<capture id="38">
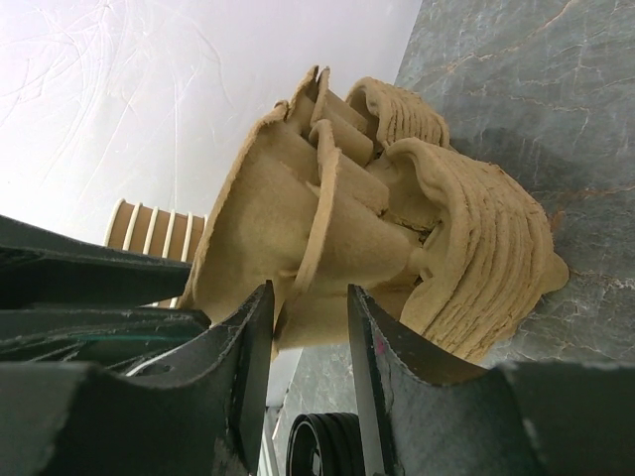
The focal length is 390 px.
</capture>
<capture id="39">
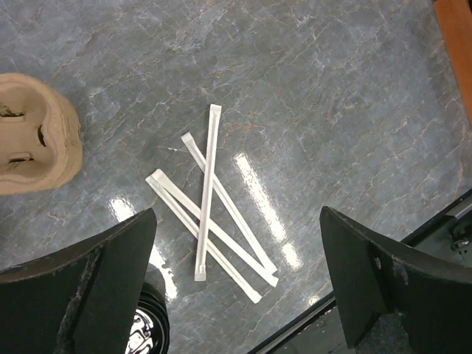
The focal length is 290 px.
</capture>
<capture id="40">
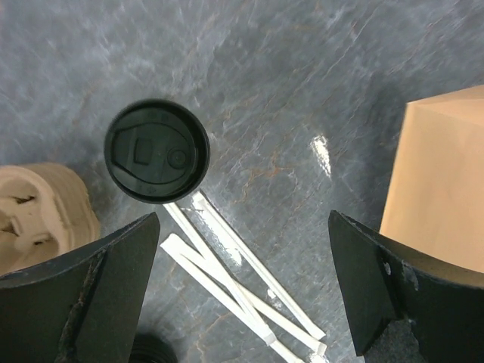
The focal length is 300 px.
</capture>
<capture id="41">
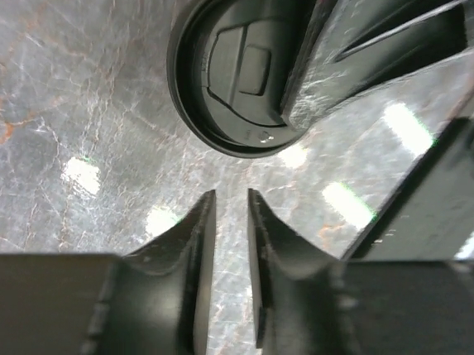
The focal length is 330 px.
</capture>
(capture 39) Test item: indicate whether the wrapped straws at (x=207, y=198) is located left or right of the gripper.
Left.
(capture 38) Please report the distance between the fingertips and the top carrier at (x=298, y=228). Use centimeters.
2.7 cm.
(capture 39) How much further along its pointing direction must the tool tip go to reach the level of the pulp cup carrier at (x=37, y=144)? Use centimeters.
13.2 cm.
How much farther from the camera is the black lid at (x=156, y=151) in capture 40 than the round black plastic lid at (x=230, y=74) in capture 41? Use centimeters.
9.8 cm.
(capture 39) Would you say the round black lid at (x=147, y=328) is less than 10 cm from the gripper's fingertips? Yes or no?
No.
